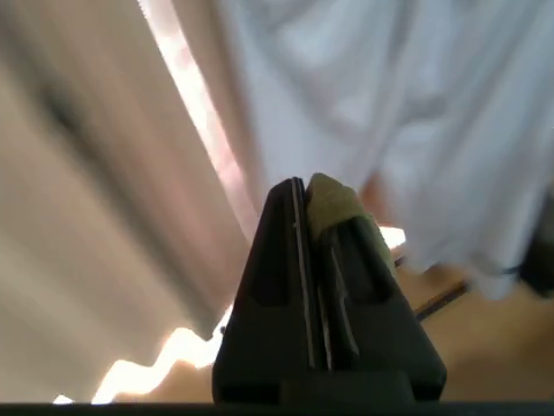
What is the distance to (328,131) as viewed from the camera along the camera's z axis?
66.0cm

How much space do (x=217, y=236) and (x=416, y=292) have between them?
1.855 feet

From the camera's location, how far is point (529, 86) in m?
0.49

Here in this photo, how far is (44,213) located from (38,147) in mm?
118

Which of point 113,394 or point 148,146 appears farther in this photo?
point 113,394

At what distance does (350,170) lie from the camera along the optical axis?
70.4cm

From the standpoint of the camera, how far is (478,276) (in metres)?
0.76

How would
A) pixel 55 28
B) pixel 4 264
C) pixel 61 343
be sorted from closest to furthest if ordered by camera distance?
pixel 55 28
pixel 4 264
pixel 61 343

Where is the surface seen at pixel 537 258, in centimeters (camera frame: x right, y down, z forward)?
(65.5, 12.6, 93.4)

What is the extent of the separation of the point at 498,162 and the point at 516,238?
0.16 metres

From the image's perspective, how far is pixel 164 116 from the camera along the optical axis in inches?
25.06

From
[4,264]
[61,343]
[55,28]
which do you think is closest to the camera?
[55,28]

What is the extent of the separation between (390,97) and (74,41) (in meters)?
0.47

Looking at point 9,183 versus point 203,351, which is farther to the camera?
point 203,351

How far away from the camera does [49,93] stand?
0.54m

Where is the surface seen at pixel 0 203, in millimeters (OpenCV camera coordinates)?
(-435, -6, 584)

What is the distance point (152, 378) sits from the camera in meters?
1.03

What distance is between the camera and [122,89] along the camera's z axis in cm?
60.3

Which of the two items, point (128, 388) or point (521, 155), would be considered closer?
point (521, 155)

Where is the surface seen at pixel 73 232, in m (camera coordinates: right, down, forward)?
(-0.377, 0.045, 0.690)

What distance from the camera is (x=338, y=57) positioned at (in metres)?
0.54

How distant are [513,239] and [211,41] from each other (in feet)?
2.01

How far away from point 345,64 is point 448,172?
0.26m
